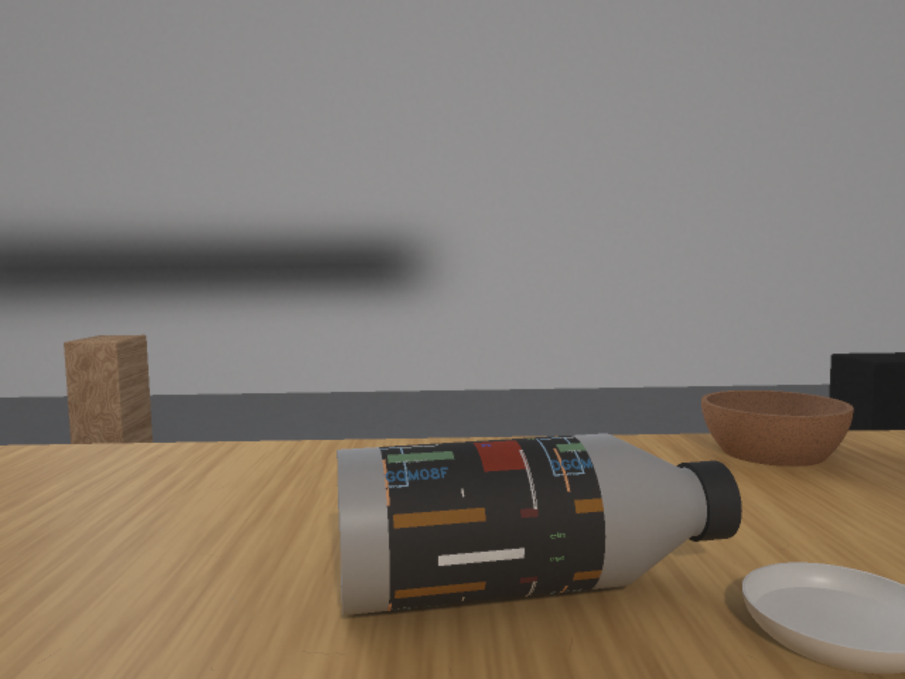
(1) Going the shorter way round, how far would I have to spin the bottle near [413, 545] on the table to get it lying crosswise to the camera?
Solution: 11°
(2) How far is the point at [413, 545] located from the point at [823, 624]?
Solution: 136 mm
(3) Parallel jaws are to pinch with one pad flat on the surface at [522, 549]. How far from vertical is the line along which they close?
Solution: 88°
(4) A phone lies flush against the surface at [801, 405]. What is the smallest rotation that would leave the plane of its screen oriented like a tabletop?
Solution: 80°
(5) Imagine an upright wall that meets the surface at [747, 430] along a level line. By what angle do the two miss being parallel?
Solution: 16°
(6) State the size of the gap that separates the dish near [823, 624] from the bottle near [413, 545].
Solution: 14 mm
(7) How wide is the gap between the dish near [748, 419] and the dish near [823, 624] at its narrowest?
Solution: 154 mm
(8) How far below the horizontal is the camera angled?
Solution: 6°
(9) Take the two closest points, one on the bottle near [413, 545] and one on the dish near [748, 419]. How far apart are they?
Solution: 138 mm
